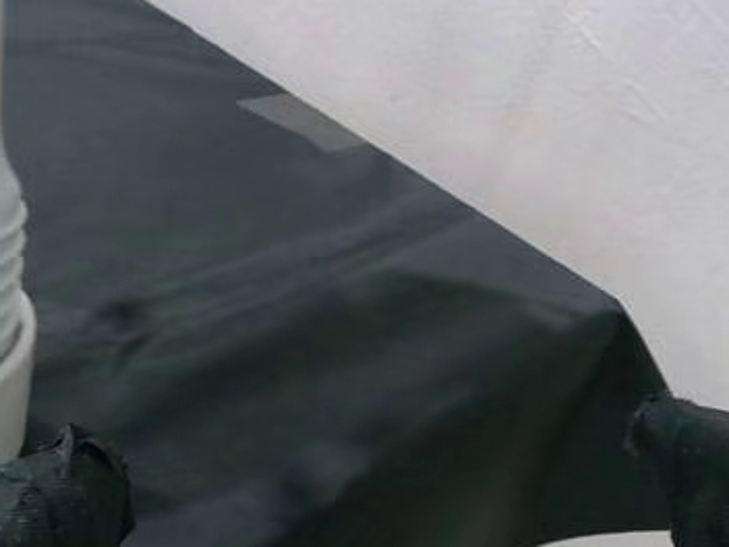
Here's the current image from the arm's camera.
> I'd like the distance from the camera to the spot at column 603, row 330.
336 mm
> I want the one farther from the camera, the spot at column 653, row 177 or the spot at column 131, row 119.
The spot at column 653, row 177
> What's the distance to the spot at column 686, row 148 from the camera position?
440 mm
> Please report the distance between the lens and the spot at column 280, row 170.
366 mm
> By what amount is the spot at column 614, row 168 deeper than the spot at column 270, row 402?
221 mm
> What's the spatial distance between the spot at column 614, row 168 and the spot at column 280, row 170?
197 mm
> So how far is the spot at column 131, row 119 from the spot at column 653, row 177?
267 mm
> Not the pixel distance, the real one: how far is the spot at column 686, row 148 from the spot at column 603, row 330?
151 mm
